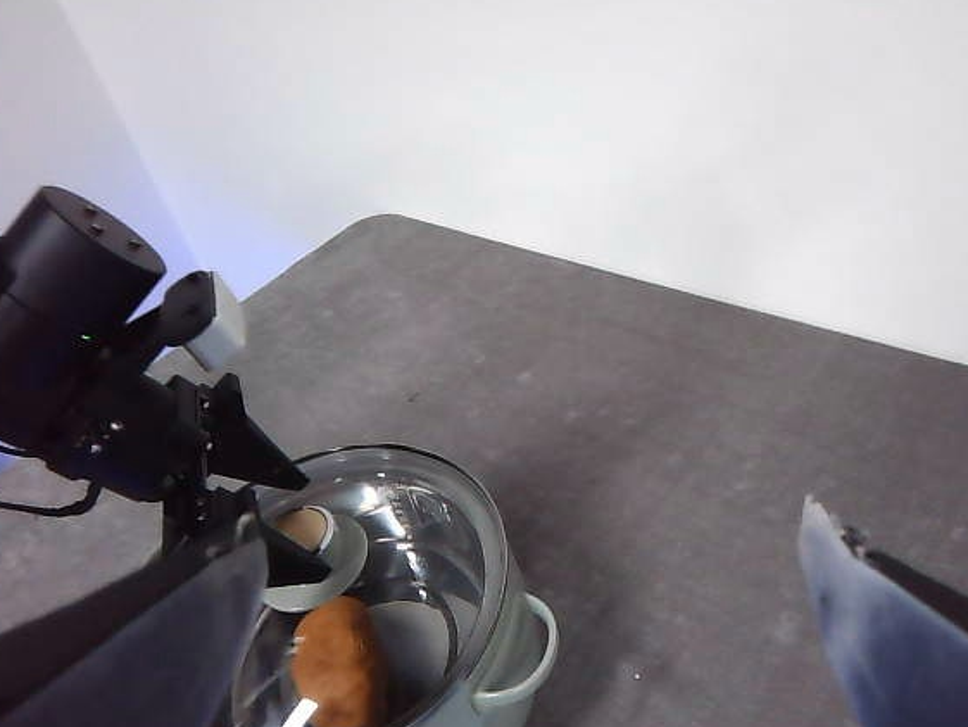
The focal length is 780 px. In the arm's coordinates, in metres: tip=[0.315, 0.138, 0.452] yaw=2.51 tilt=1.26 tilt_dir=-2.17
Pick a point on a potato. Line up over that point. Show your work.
Potato: pixel (339, 662)
Going straight down, the gripper lands: below the picture
Error right in the picture ≈ -0.135 m
Error up in the picture ≈ 0.151 m
Picture right, in the arm's axes = (cos(yaw), sin(yaw)) = (cos(2.51), sin(2.51)) = (-0.807, 0.590)
Picture up, in the arm's axes = (-sin(yaw), cos(yaw)) = (-0.590, -0.807)
Move = error right × picture right + error up × picture up = -0.135 × (-0.807, 0.590) + 0.151 × (-0.590, -0.807) = (0.020, -0.202) m
Goal = tip + move = (0.315, 0.138) + (0.020, -0.202) = (0.335, -0.064) m
Length of the move = √(0.020² + (-0.202)²) = 0.203 m
Lined up before moving (within 0.02 m)? 0.203 ≥ 0.02, so no
